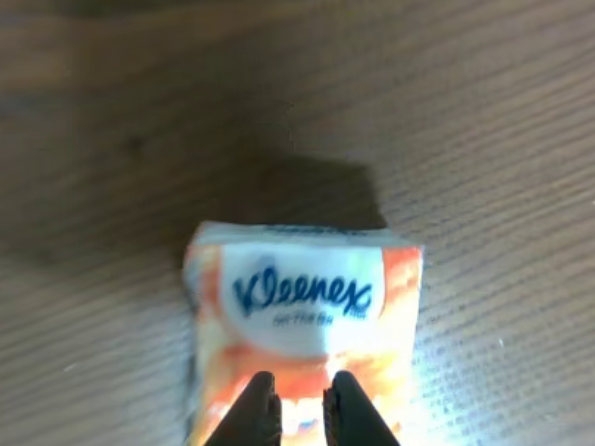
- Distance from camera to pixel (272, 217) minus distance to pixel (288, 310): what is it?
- 29 mm
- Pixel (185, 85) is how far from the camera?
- 121 mm
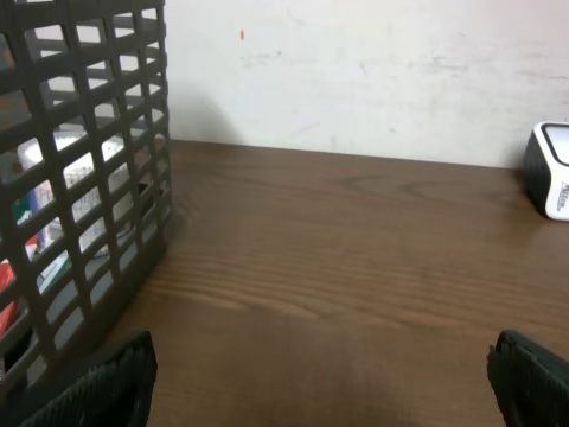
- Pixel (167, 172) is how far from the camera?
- 373 mm
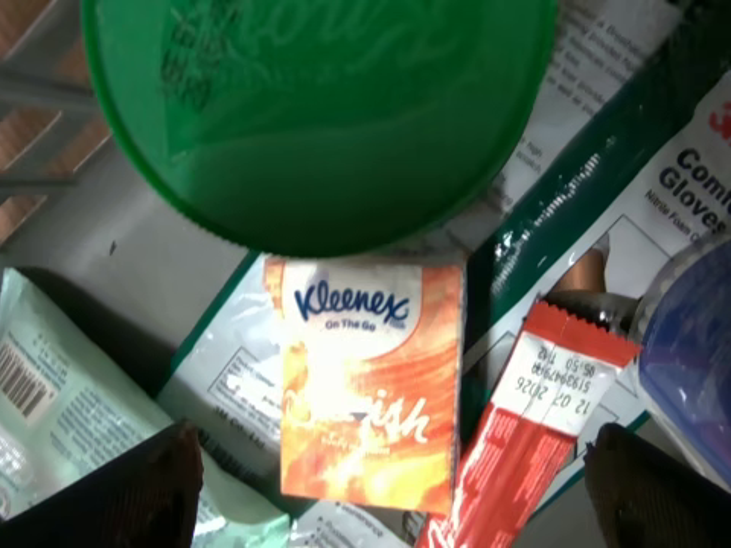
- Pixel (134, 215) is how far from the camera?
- 169 mm
